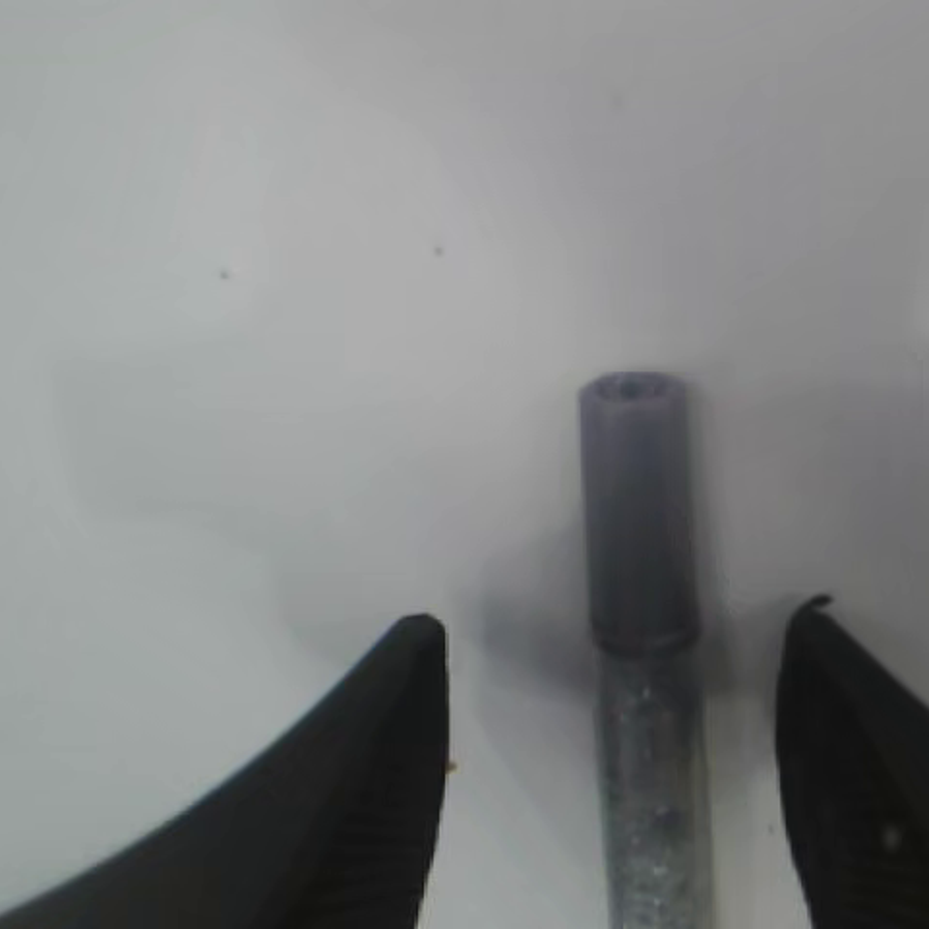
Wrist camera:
relative position of the glitter glue tube located at 641,641 wrt fingertips in gripper coords
[centimetres] -> right 0.3 cm; up 1.0 cm; back 0.6 cm
